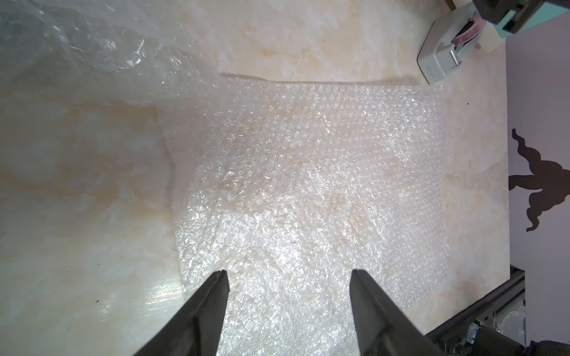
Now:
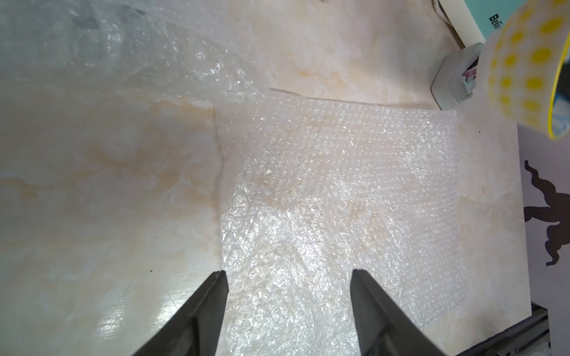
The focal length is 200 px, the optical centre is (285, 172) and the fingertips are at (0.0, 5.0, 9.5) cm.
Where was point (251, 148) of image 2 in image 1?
[205, 150]
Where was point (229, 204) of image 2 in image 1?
[184, 217]
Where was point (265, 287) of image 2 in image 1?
[235, 298]
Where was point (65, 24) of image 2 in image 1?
out of view
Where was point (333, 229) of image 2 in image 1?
[309, 226]
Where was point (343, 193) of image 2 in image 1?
[319, 187]
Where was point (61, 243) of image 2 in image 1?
out of view
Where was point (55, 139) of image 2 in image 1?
out of view
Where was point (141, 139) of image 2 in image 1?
[63, 153]
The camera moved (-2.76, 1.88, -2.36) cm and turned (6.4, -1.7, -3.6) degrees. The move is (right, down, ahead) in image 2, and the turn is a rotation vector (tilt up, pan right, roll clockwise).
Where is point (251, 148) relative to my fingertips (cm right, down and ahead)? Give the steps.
Same point in image 1: (205, 150)
Lens distortion: small
With the camera's turn undone = (205, 150) rotated by (-6.4, 1.7, 3.6) degrees = (213, 168)
Shift in x = 213 - 251 = -38 px
Pixels from centre = 213 - 285 = -72 px
Depth = (focal length × move right - pixels from centre × move ahead) / shift = (200 × (-2.76) - (-72) × (-2.36)) / (-38) = (-552 - 169.92) / (-38) = -721.92 / (-38) = 19.0 cm
Right of the camera = (x - centre x) × depth / focal length = (251 - 285) × 19.0 / 200 = -3.2 cm
Down from the camera = (y - centre y) × depth / focal length = (148 - 172) × 19.0 / 200 = -2.3 cm
From the fingertips = (right, down, depth) - fingertips = (-3.2, -2.3, 19.0) - (0.0, 5.0, 9.5) = (-3.2, -7.3, 9.5) cm
Between the fingers? no
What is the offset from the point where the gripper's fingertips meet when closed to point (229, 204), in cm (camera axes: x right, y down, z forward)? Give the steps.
Same point in image 1: (184, 217)
Lens distortion: small
With the camera's turn undone = (184, 217) rotated by (-6.4, 1.7, 3.6) degrees = (185, 234)
Shift in x = 185 - 229 = -44 px
Pixels from centre = 185 - 285 = -100 px
Depth = (focal length × move right - pixels from centre × move ahead) / shift = (200 × (-2.76) - (-100) × (-2.36)) / (-44) = (-552 - 236) / (-44) = -788 / (-44) = 17.9 cm
Right of the camera ≈ -5.0 cm
Down from the camera ≈ 2.7 cm
From the fingertips = (right, down, depth) - fingertips = (-5.0, 2.7, 17.9) - (0.0, 5.0, 9.5) = (-5.0, -2.3, 8.4) cm
Between the fingers? no
